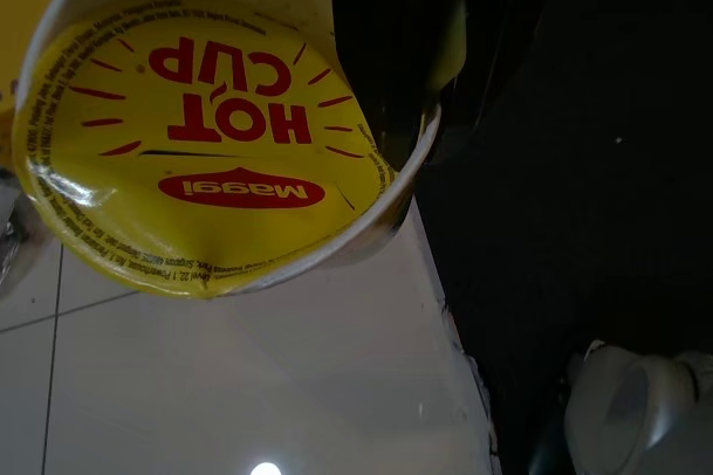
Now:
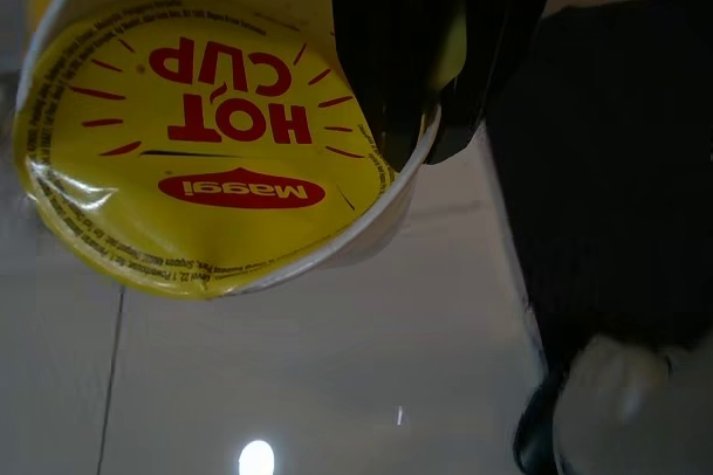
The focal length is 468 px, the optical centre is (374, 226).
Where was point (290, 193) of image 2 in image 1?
moved
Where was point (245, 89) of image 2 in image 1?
moved
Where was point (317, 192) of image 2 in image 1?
moved
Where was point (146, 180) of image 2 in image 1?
on the gripper
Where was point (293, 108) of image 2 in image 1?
moved
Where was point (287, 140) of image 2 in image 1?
moved
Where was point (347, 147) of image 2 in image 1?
moved
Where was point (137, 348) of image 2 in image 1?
[72, 383]
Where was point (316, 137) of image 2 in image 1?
moved
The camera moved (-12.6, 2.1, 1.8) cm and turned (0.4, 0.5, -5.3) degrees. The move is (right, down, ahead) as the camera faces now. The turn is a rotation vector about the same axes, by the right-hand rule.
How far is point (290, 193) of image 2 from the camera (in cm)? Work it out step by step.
Same point in image 1: it moved, so can't triangulate
Depth by eye ≈ 12.2 cm
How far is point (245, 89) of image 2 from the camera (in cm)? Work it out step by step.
Same point in image 1: it moved, so can't triangulate
Depth by eye ≈ 12.9 cm
